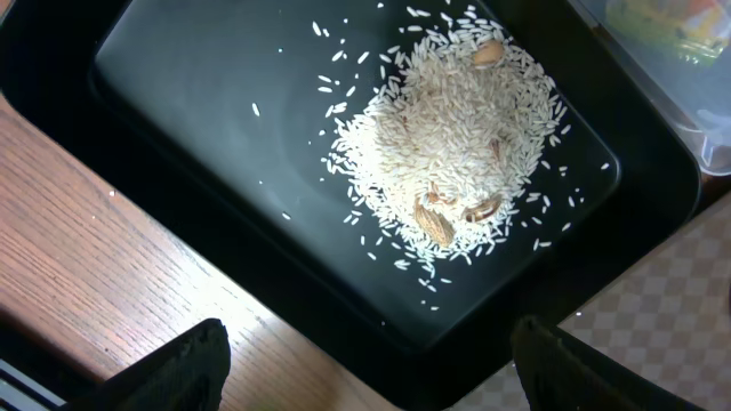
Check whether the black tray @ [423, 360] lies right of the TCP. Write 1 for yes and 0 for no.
1
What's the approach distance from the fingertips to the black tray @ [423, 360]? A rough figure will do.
Around 4 in forward.
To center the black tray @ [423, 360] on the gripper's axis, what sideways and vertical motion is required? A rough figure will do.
It's 1 in right and 5 in down in the gripper's frame.
